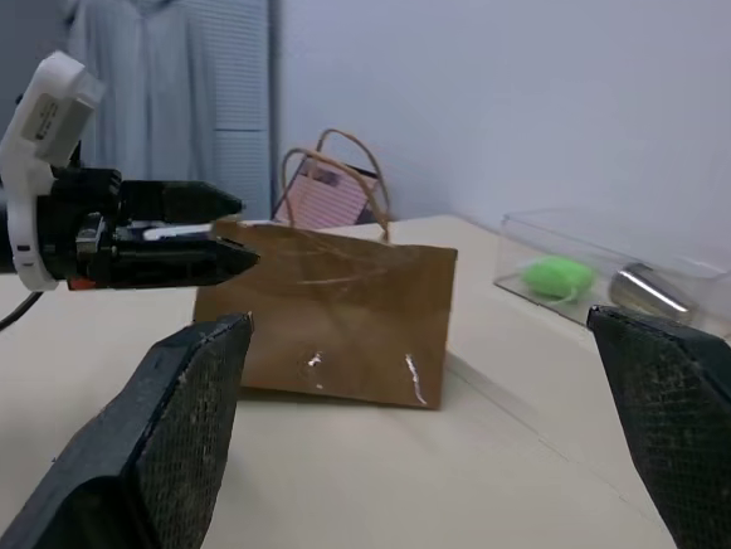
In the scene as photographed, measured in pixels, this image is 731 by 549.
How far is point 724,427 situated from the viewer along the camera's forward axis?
63mm

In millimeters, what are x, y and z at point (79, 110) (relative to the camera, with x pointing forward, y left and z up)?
(227, 131, 75)

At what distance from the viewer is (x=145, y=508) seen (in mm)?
60

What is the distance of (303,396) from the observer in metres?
0.384

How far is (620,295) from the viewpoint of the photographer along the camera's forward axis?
554 mm

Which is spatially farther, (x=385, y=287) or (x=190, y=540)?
(x=385, y=287)

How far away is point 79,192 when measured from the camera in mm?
247

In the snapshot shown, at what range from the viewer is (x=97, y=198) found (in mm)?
250

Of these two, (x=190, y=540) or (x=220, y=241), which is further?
(x=220, y=241)

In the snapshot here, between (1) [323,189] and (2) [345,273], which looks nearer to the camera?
(2) [345,273]

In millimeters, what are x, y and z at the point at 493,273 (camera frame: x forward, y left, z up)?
(650, -169, 1)

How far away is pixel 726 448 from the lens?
6.3 cm

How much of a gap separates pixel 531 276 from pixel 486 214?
0.912ft

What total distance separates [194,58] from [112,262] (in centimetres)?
111.8

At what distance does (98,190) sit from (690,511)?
0.267 meters

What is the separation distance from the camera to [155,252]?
247 mm

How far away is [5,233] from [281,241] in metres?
0.180
